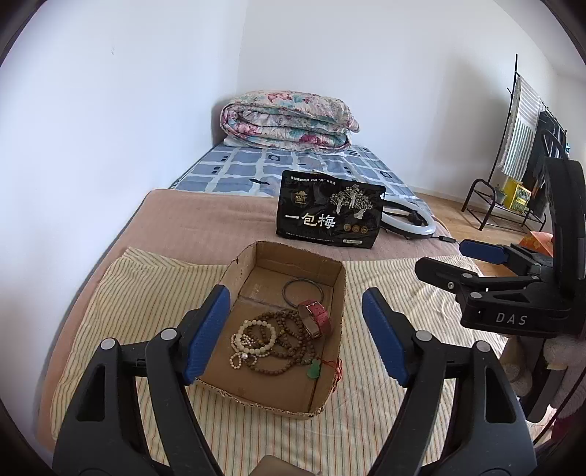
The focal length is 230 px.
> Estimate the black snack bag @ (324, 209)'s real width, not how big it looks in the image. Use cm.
about 15.1 centimetres
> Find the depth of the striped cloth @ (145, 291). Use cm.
about 32.0 centimetres
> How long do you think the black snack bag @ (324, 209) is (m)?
about 0.233 metres
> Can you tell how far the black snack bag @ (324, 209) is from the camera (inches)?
about 19.5 inches
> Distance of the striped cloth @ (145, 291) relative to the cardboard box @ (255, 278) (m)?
about 0.203 metres
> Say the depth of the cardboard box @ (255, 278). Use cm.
about 39.5 centimetres
